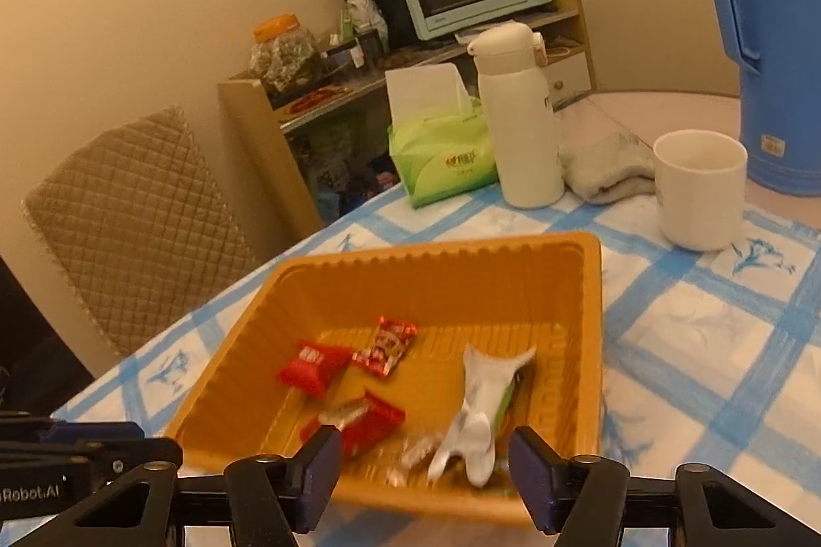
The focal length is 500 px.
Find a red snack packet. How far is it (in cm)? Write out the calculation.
Location: (317, 363)
Edges: (299, 353), (333, 377)
Size in pixels = √((333 - 299)² + (377 - 353)²) = 42 px
Physical size ≈ 3.3 cm
Depth = focal length · physical size / size in pixels = 500 · 3.3 / 42 = 39.3 cm
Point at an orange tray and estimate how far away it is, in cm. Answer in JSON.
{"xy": [505, 297], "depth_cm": 37.4}
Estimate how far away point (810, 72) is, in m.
0.33
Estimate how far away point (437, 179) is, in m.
0.55
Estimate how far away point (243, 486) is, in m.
0.08
